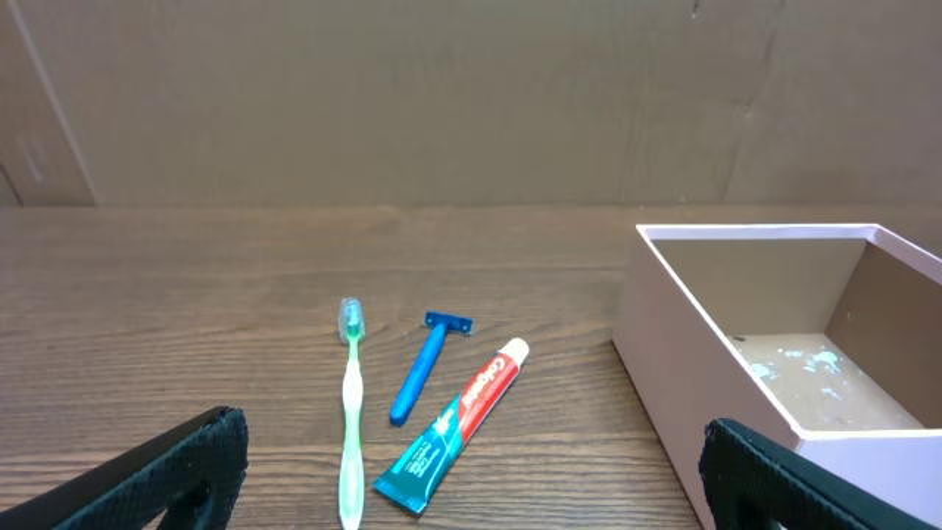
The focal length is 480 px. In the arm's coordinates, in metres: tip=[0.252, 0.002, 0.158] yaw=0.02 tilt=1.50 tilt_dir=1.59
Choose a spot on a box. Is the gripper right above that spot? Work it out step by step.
Box: at (776, 337)
Going straight down, the gripper lands: below the picture
Error right in the picture ~ 0.256 m
Error up in the picture ~ 0.244 m
Picture right, in the arm's axes = (cos(yaw), sin(yaw)) = (cos(0.02), sin(0.02)) = (1.000, 0.020)
Picture up, in the arm's axes = (-sin(yaw), cos(yaw)) = (-0.020, 1.000)
Move = error right * picture right + error up * picture up = 0.256 * (1.000, 0.020) + 0.244 * (-0.020, 1.000) = (0.251, 0.249) m
Target = tip + move = (0.252, 0.002) + (0.251, 0.249) = (0.503, 0.251) m
Length of the move = sqrt(0.251**2 + 0.249**2) = 0.354 m
Lined up (within 0.02 m)? 0.354 >= 0.02, so no
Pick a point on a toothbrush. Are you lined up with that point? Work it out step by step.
Toothbrush: at (351, 326)
Going straight down, the gripper lands: below the picture
Error right in the picture ~ -0.088 m
Error up in the picture ~ 0.233 m
Picture right, in the arm's axes = (cos(yaw), sin(yaw)) = (cos(0.02), sin(0.02)) = (1.000, 0.020)
Picture up, in the arm's axes = (-sin(yaw), cos(yaw)) = (-0.020, 1.000)
Move = error right * picture right + error up * picture up = -0.088 * (1.000, 0.020) + 0.233 * (-0.020, 1.000) = (-0.093, 0.231) m
Target = tip + move = (0.252, 0.002) + (-0.093, 0.231) = (0.159, 0.233) m
Length of the move = sqrt((-0.093)**2 + 0.231**2) = 0.249 m
Lined up (within 0.02 m)? 0.249 >= 0.02, so no
